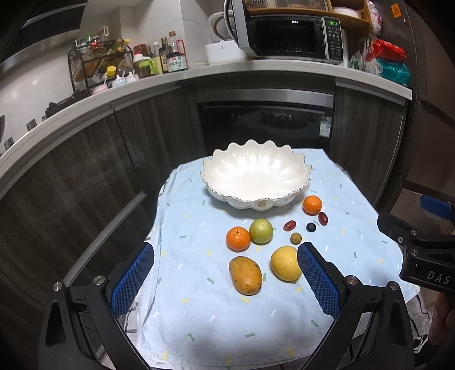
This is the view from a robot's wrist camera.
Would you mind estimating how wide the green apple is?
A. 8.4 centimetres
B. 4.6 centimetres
B
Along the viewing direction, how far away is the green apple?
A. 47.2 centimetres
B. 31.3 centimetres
B
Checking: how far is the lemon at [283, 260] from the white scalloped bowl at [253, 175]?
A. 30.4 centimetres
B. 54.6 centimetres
A
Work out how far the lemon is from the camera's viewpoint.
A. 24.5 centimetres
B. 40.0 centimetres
A
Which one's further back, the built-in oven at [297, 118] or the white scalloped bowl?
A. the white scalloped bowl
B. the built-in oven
B
